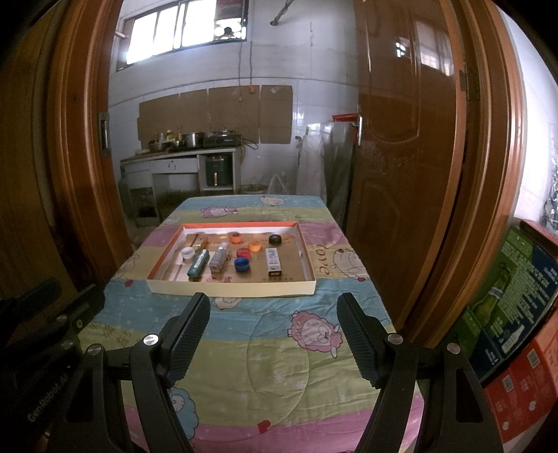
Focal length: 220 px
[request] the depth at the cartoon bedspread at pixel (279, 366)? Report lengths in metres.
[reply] approx. 0.243 metres
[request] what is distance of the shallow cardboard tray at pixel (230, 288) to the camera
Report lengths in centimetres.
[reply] approx. 34.2 centimetres
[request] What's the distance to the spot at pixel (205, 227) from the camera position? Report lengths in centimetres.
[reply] approx. 53.6 centimetres
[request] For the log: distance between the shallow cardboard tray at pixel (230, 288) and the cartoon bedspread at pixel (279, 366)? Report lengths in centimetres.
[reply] approx. 15.2 centimetres
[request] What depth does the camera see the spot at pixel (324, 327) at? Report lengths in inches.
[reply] approx. 11.8 inches
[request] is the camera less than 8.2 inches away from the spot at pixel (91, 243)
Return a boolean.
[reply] false
